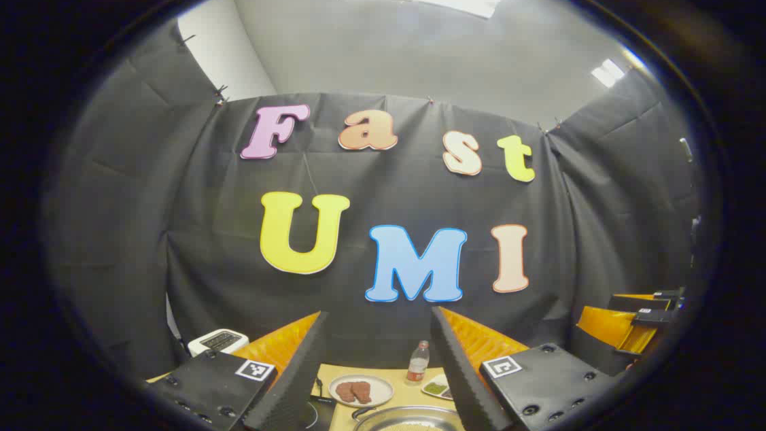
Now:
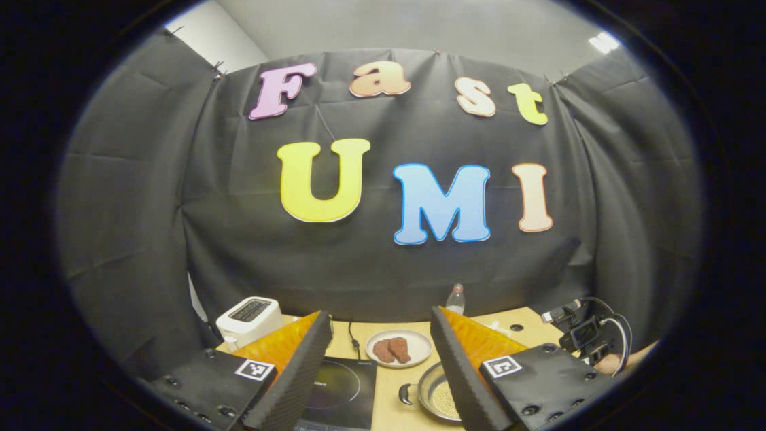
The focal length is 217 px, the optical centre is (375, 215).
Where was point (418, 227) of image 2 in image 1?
[390, 286]
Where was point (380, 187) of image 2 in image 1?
[356, 245]
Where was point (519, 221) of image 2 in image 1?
[493, 283]
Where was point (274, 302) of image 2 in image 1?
[245, 338]
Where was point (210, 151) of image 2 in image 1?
[201, 183]
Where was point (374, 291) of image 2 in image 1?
[342, 341]
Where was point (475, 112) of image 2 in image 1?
[459, 171]
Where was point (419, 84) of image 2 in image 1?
[407, 138]
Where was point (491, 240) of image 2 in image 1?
[463, 300]
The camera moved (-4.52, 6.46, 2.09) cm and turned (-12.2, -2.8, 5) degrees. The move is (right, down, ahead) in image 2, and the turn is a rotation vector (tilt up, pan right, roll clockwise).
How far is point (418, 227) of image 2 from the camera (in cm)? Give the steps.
Same point in image 1: (390, 286)
Lens distortion: too large to triangulate
Depth ≈ 73.6 cm
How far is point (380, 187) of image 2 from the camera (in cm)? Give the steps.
Same point in image 1: (356, 245)
Lens distortion: small
Corrected for the turn = (356, 245) rotated by (12.2, 2.8, -5) degrees = (367, 200)
Parallax in x = 367 - 380 = -13 px
Pixels from centre = 367 - 375 = -8 px
Depth = (focal length * move right - pixels from centre * move ahead) / parallax = (217 * (-4.52) - (-8) * 2.09) / (-13) = (-980.84 - (-16.72)) / (-13) = -964.12 / (-13) = 74.2 cm
